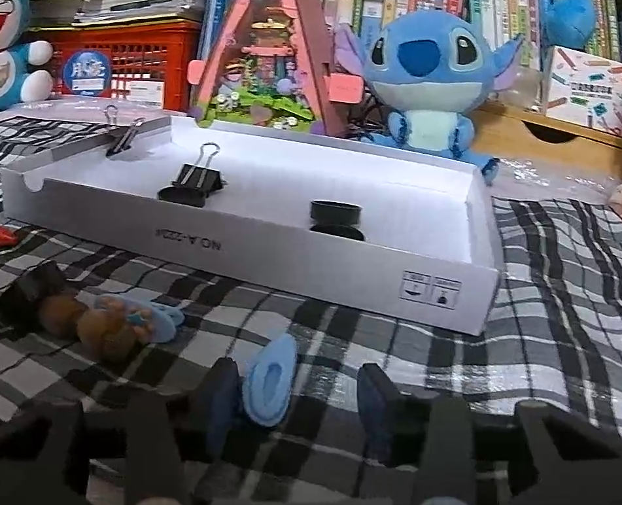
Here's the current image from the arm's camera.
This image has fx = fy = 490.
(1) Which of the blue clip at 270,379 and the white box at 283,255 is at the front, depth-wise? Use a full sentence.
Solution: Of the blue clip at 270,379 and the white box at 283,255, the shallower in depth is the blue clip.
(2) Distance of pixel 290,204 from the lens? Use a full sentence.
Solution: The distance from the camera to pixel 290,204 is 34.3 centimetres.
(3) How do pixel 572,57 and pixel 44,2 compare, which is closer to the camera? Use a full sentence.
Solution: Between pixel 572,57 and pixel 44,2, the one that comes first in depth is pixel 572,57.
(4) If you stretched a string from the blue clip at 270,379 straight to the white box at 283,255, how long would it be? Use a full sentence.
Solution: The white box at 283,255 lies at a distance from the blue clip at 270,379 of about 8.3 centimetres.
